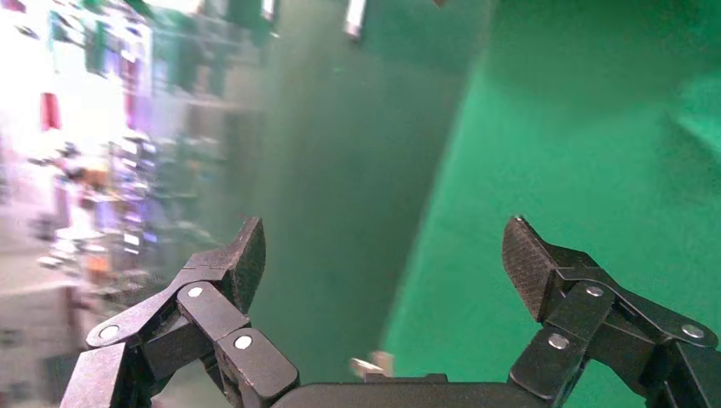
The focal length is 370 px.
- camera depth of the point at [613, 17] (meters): 0.264
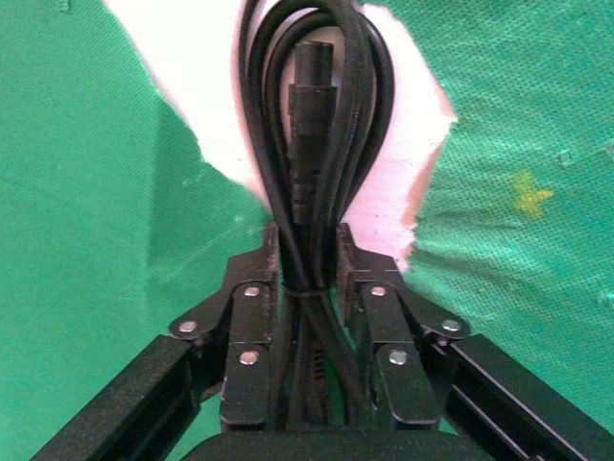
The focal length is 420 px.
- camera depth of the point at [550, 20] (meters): 0.133
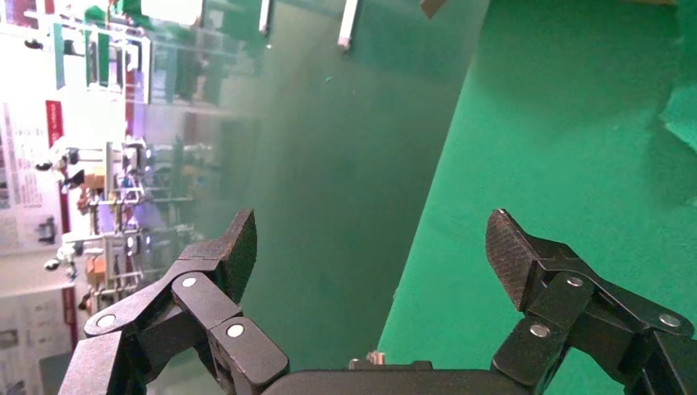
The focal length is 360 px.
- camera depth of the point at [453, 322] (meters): 0.412
